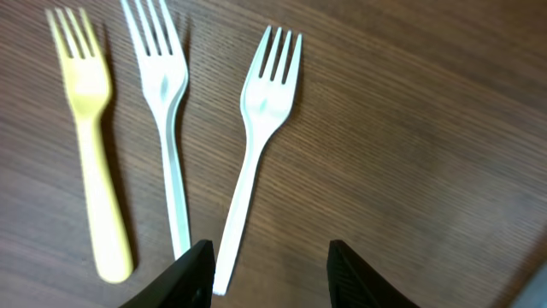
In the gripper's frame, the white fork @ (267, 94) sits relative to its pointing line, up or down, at 3.6cm up.
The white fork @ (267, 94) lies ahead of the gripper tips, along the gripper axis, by 7.5cm.
